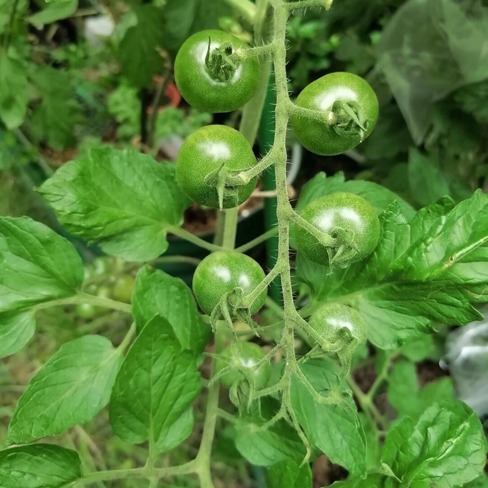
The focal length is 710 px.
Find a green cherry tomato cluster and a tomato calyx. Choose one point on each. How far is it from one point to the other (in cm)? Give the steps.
Green cherry tomato cluster: pixel (230, 156), depth ≈ 21.1 cm
Tomato calyx: pixel (233, 312), depth ≈ 20.6 cm
Gap across the image ≈ 4.6 cm
Depth gap = 21.1 - 20.6 = 0.5 cm
Distance = sqrt(gap across the image^2 + depth gap^2) = sqrt(4.6^2 + 0.5^2) = 4.6 cm
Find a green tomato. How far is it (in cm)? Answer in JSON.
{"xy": [336, 113], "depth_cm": 20.2}
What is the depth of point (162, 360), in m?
0.247
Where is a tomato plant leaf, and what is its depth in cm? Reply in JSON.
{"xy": [118, 202], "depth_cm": 27.2}
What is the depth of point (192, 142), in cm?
21.5
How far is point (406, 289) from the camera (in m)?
0.248
